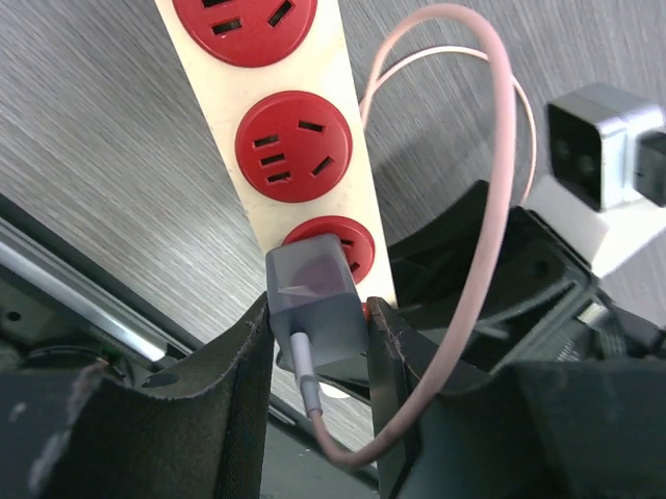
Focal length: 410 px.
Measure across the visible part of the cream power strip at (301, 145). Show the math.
Actual size ~ 4.4 cm
Endpoints: (223, 161), (363, 133)
Size in pixels = sqrt((363 - 223)**2 + (161 - 133)**2) = 143 px
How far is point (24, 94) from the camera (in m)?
0.184
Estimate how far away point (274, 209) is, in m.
0.142
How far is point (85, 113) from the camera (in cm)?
19.4
